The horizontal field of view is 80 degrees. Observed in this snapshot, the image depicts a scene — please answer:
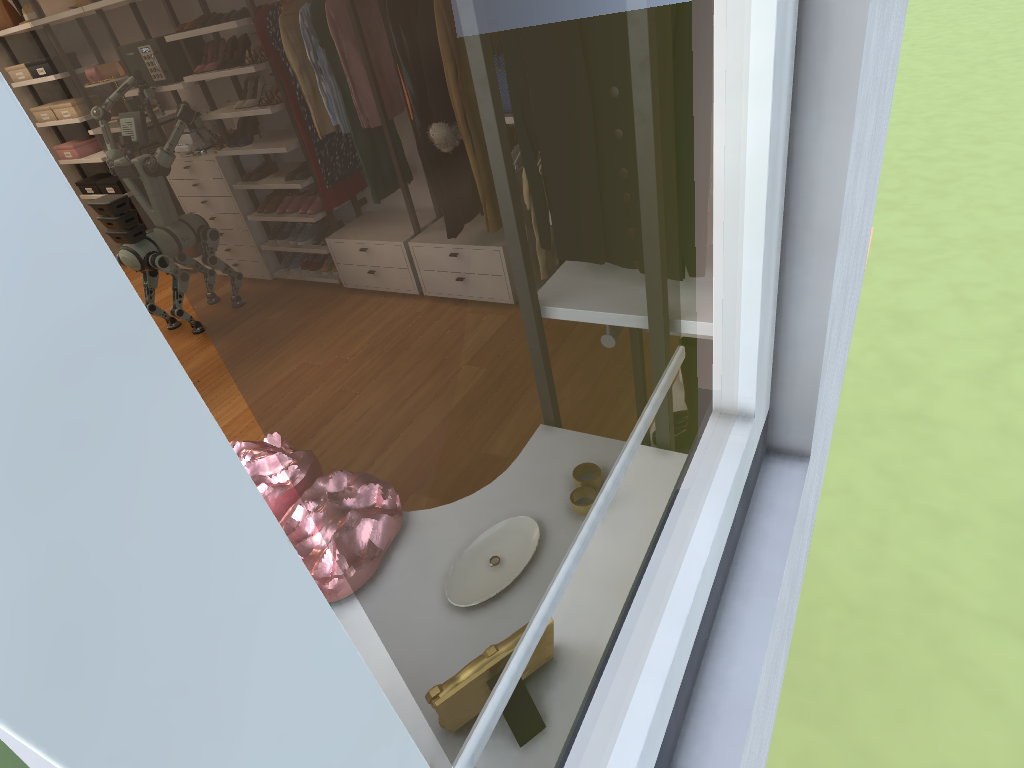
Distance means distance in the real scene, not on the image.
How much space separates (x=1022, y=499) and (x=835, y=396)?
195.19 inches

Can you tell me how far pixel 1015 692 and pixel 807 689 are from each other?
1.308 metres

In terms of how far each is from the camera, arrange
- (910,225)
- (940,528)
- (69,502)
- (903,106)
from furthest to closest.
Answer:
(903,106)
(910,225)
(940,528)
(69,502)

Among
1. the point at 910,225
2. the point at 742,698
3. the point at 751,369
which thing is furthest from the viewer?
the point at 910,225

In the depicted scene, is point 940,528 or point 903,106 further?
point 903,106

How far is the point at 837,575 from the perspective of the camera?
502.0 centimetres

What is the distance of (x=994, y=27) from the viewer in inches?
706.46

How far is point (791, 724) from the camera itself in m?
4.202

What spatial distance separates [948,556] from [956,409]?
6.472 feet

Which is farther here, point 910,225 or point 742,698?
point 910,225

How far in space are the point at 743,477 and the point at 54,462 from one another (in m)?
0.872

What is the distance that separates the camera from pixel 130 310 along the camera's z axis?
11.3 centimetres

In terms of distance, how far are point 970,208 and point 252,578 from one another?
479.66 inches

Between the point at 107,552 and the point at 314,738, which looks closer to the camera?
the point at 107,552

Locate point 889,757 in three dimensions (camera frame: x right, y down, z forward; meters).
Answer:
(2.449, 2.423, 3.941)

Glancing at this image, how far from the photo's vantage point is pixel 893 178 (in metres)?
10.939

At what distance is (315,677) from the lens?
0.171 metres

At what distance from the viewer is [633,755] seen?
55.4cm

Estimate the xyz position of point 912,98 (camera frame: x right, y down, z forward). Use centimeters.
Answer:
(939.0, -669.4, 1424.3)

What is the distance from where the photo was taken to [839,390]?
7.114 feet

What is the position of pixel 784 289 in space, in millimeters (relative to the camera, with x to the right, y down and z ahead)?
(394, -136, 877)

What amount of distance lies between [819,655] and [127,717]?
5379mm

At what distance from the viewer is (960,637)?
4.449 meters
